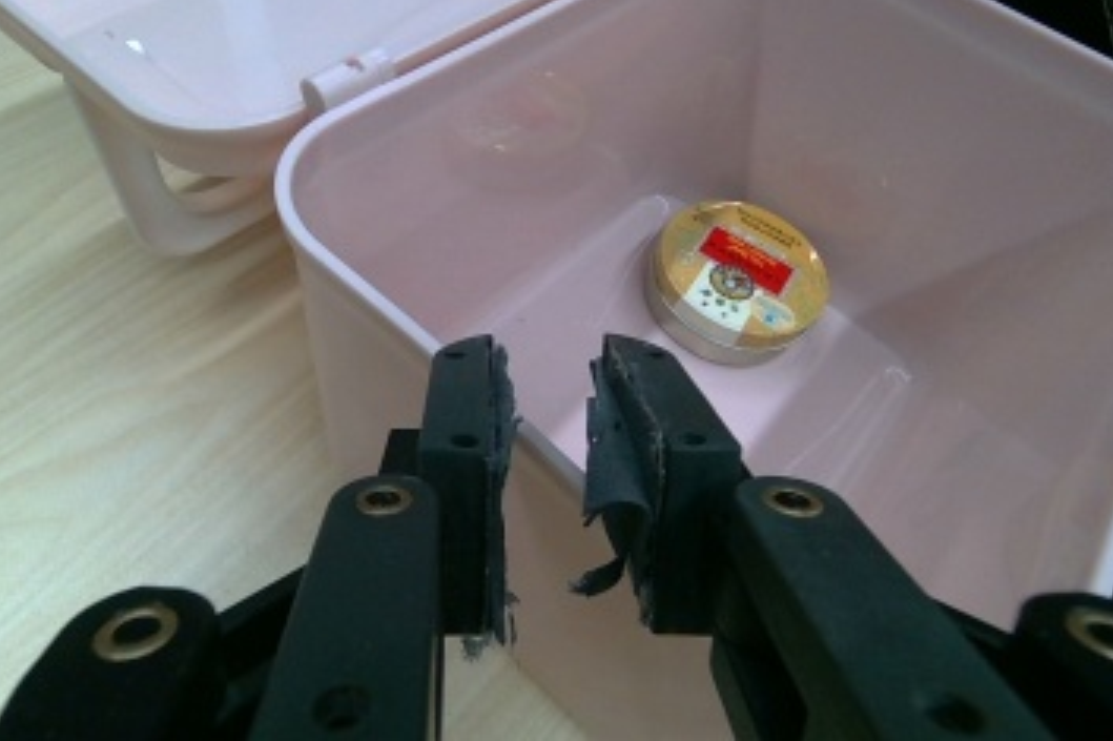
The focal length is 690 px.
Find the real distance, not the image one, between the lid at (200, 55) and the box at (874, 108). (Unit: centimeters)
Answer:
22.7cm
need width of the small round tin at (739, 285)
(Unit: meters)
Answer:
0.068m
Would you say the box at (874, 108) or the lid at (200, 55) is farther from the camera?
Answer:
the box
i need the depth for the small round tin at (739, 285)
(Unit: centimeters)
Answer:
26.6cm
